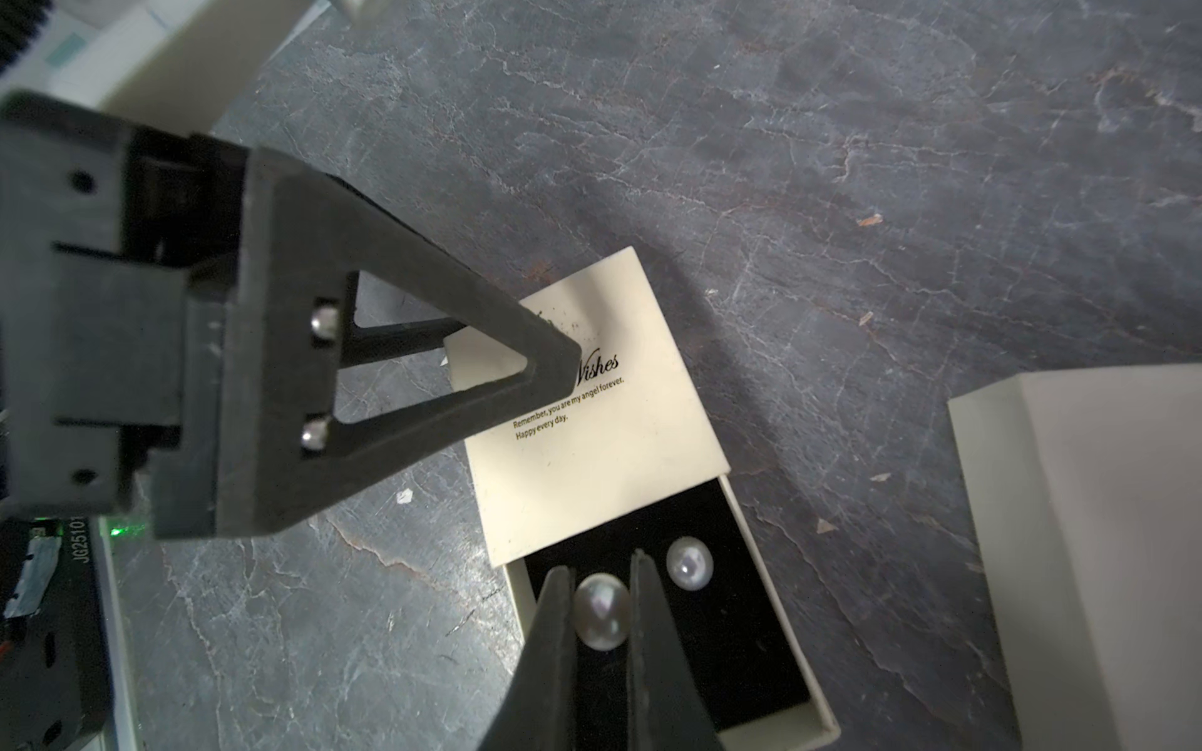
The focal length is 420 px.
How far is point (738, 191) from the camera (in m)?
0.19
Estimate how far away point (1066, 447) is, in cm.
10.4
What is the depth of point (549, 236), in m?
0.21
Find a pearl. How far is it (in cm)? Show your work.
Location: (690, 559)
Edge pixels: (672, 580), (706, 547)
Apparent size = sqrt((706 - 672)**2 + (580 - 547)**2) = 47 px
True size ~ 1.4 cm
Distance = focal length * true size / apparent size = 420 * 1.4 / 47 = 12.5 cm
